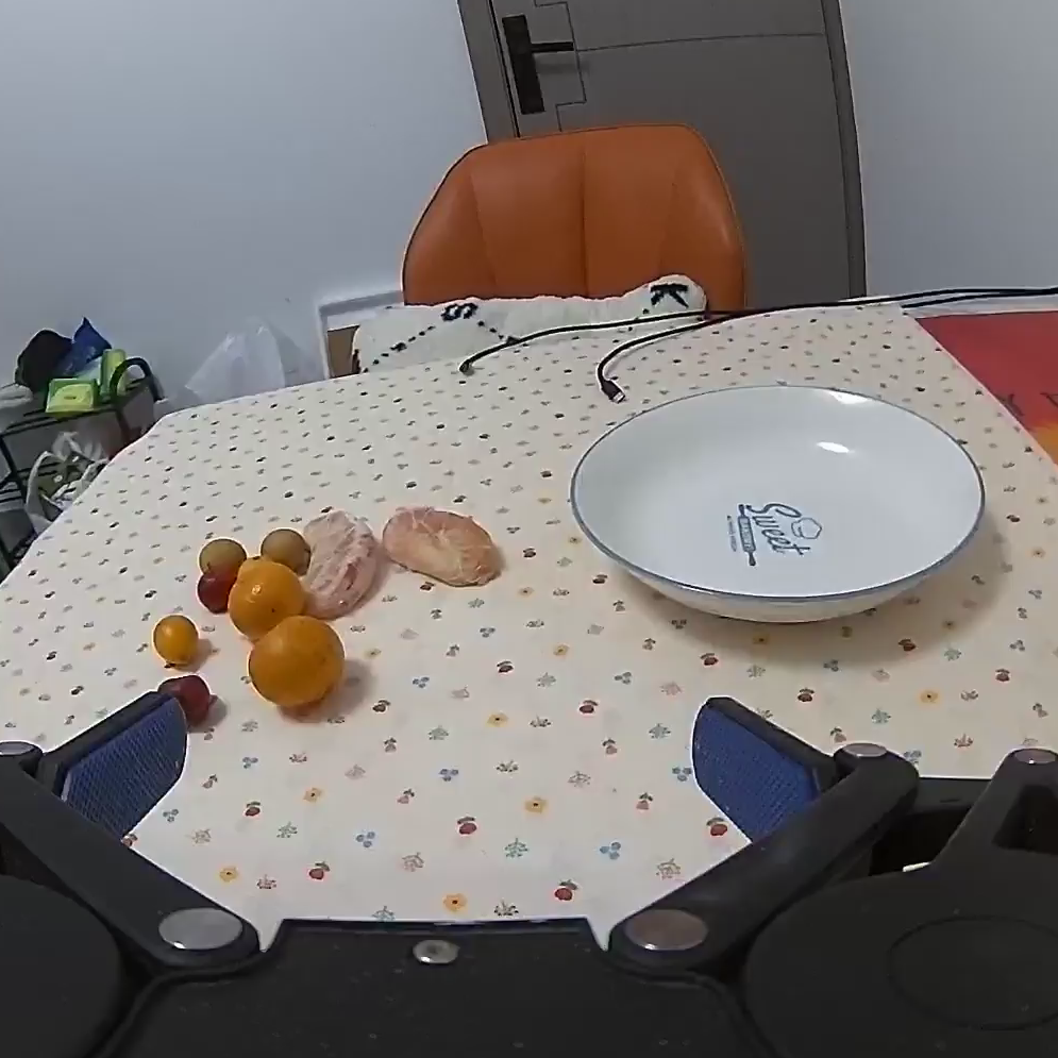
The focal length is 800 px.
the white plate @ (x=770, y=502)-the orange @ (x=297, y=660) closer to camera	The orange
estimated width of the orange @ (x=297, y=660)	42mm
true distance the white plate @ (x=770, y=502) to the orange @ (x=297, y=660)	253mm
